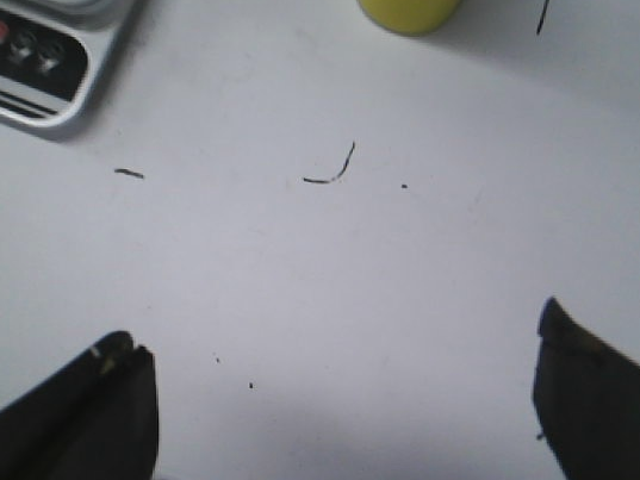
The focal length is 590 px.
Prompt: Report the depth value at point (47, 418). (in m) Tell me briefly.
Response: 0.083 m.

Prompt: Is point (389, 223) or point (620, 457) the nearer one? Answer in a sentence.
Response: The nearer one is point (620, 457).

Prompt: how about point (414, 88), is it farther than 0.17 m from the camera
Yes or no?
Response: yes

Prompt: how far point (328, 401) from point (47, 418)
(in m) Tell me briefly.
Response: roughly 0.226 m

Prompt: Calculate the distance from point (317, 466) to point (620, 457). (in m) Answer in a sentence.
Response: My estimate is 0.223 m.

Prompt: please estimate depth for point (328, 401)
(in m) Answer in a sentence.
Response: It's about 0.298 m away.

